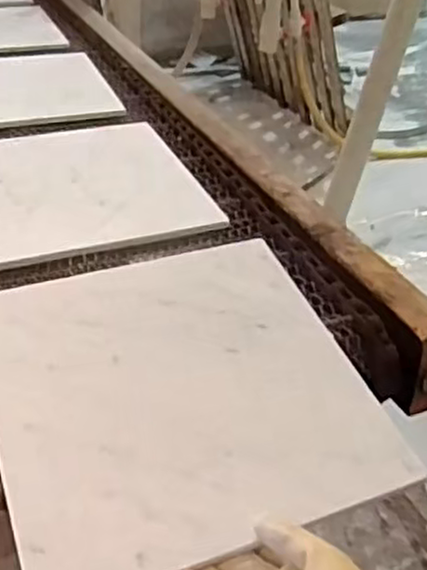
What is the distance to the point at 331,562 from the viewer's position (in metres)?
0.442

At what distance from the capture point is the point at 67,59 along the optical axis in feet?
4.067

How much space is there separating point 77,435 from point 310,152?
2252 millimetres

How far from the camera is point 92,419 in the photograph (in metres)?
0.566

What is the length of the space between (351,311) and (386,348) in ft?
0.165

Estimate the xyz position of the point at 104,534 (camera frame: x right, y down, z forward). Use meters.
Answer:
(-0.074, 0.170, 0.503)

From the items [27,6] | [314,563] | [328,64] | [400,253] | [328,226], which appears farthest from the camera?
[328,64]

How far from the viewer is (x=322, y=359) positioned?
629mm

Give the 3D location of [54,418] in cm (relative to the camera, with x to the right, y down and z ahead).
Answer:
(-12.3, 10.3, 56.4)

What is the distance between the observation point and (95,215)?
797 mm

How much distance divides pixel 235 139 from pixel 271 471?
590 mm

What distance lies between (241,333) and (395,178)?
1991 mm

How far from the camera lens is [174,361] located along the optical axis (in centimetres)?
62.1

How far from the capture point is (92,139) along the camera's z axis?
94.6cm

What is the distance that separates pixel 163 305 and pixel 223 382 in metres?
0.106

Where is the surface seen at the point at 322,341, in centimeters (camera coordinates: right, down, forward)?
(9.8, 5.1, 64.6)

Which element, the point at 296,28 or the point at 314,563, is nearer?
the point at 314,563

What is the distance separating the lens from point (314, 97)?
254.9 cm

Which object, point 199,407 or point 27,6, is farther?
point 27,6

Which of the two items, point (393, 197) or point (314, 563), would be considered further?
point (393, 197)

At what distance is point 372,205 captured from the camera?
2.508 meters

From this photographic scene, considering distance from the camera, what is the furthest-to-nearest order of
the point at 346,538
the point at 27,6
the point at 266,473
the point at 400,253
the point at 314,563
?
1. the point at 400,253
2. the point at 27,6
3. the point at 346,538
4. the point at 266,473
5. the point at 314,563

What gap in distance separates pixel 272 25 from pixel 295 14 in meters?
0.133
